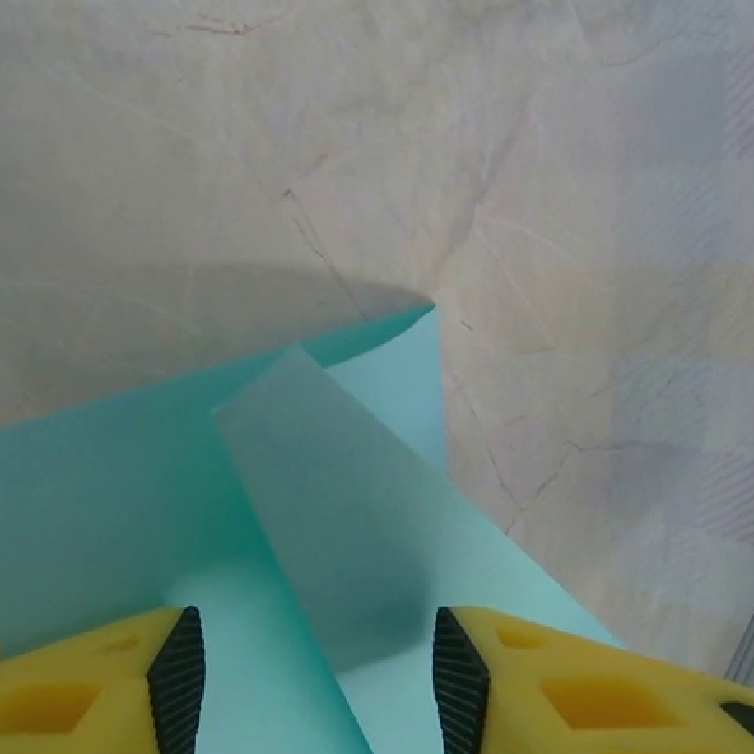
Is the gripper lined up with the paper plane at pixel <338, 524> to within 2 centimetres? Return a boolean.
true

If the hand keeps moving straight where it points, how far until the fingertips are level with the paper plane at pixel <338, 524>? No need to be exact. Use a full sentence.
To be level with the paper plane at pixel <338, 524>, the gripper must still advance 2 centimetres.

